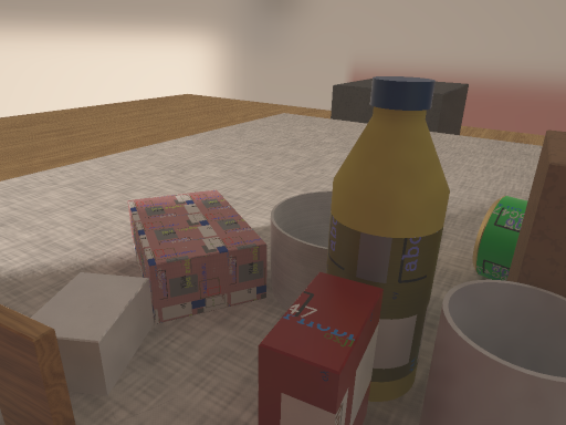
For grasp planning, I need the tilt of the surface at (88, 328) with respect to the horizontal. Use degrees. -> Around 0°
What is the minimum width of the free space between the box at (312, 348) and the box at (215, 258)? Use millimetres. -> Around 101 millimeters
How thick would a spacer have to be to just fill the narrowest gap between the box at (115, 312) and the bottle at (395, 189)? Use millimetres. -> Around 121 millimeters
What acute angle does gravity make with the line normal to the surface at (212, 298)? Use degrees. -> Around 90°
